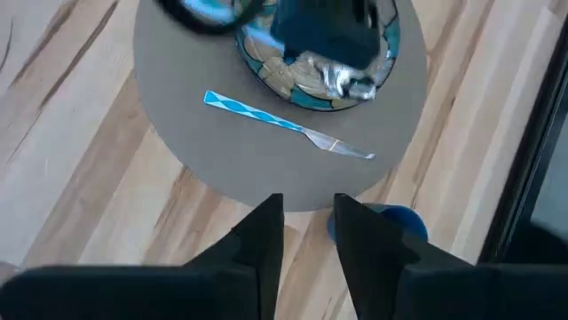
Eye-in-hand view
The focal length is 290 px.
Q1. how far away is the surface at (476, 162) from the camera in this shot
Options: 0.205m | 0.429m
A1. 0.429m

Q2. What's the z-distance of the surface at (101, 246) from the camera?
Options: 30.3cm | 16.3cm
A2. 30.3cm

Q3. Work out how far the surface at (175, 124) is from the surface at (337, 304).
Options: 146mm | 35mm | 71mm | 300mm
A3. 300mm

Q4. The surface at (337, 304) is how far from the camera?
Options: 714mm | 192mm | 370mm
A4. 370mm

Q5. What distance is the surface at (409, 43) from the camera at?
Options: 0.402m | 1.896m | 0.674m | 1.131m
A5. 0.402m

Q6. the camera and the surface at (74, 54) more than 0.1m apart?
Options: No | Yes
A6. Yes

